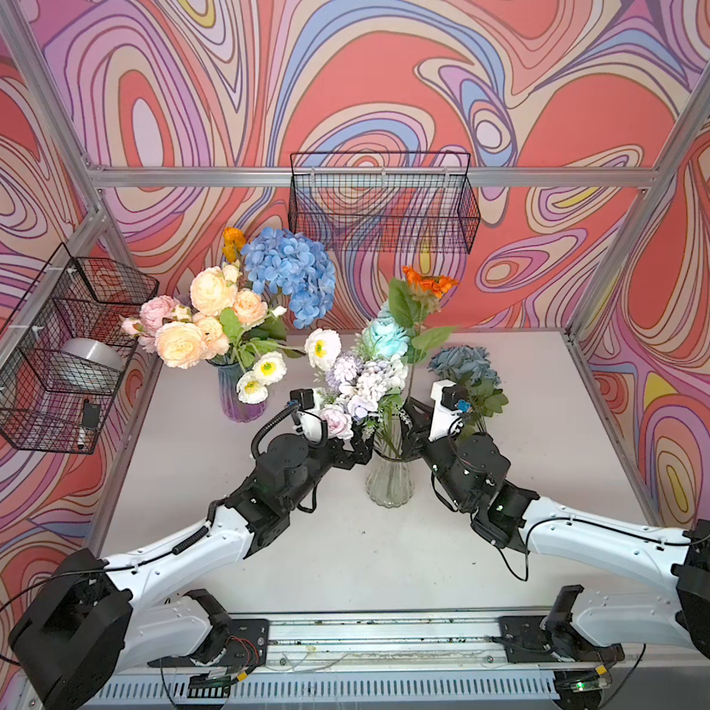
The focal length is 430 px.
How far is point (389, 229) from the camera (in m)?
1.052
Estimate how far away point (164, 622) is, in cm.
55.5
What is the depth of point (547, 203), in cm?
101.0
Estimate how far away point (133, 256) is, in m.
1.073
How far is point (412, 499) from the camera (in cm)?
90.6
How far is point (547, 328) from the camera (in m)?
1.304
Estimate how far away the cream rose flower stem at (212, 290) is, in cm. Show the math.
Physical size ≈ 8.0 cm
Edge pixels: (201, 269), (222, 310)
Size in pixels = √((222 - 201)² + (310 - 269)²) = 46 px
Distance from the camera = focal length × physical size / size in pixels = 430 × 8.0 / 46 = 74.8 cm
